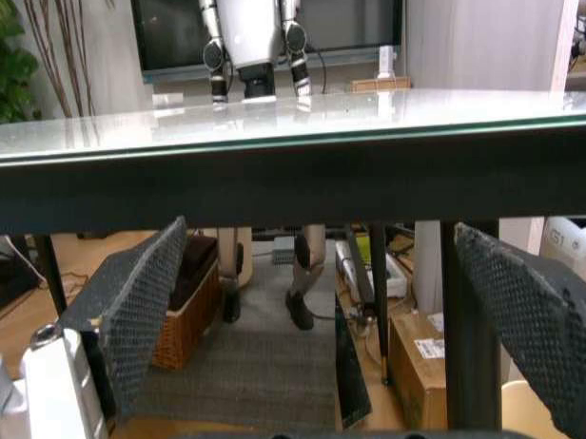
I want the one farther from the camera, point (492, 117) or point (303, 413). Return JSON.
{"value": "point (303, 413)"}
Estimate depth: point (197, 67). Answer in cm. Return JSON.
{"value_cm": 234.8}
What's the distance from my viewpoint to point (82, 177)? Answer in cm. Return JSON.
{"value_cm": 21.2}
how far apart point (492, 117) and point (158, 42)
Answer in cm. Return JSON.
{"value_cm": 264.2}
Is the distance from the camera to point (141, 59) smaller than the distance from the camera to point (465, 395)? Return JSON.
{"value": false}
